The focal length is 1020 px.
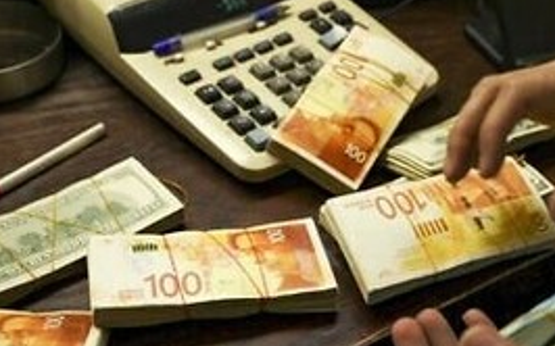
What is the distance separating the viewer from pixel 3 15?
106 cm

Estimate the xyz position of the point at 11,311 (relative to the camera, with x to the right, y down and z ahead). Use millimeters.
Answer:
(-184, 97, 726)

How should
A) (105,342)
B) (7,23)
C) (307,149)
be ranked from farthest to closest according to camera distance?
(7,23) → (307,149) → (105,342)

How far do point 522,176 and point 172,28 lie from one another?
0.37m

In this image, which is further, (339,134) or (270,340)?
(339,134)

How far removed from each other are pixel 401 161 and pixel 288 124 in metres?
0.10

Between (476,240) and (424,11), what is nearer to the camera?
(476,240)

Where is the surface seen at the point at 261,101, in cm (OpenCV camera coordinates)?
(-1, -6, 90)

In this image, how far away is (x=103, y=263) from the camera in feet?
2.43

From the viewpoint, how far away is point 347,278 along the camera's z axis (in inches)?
30.4

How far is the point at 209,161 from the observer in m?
0.90

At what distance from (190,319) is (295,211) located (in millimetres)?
149

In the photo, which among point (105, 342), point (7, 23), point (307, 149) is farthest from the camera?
point (7, 23)

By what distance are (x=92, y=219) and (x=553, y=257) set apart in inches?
14.3

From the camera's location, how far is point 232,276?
74cm

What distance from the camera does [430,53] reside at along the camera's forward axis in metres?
1.05

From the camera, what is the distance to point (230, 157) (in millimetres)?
855

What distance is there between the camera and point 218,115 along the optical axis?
892 millimetres

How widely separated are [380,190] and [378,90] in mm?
122

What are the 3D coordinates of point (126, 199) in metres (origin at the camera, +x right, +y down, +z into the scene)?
(-0.12, 0.02, 0.83)

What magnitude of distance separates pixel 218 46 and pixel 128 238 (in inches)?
10.8

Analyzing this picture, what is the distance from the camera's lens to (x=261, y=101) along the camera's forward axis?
2.96 feet
